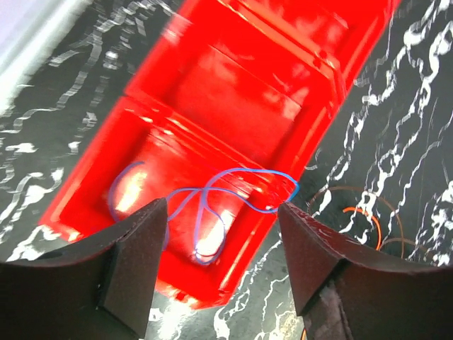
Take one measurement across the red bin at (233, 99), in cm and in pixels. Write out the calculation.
Physical size ≈ 17.8 cm
Opposite edges: (143, 64), (305, 165)
Apparent size = sqrt((305 - 143)^2 + (165 - 64)^2) = 191 px
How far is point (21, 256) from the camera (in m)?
0.276
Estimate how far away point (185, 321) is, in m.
0.300
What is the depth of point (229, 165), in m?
0.231
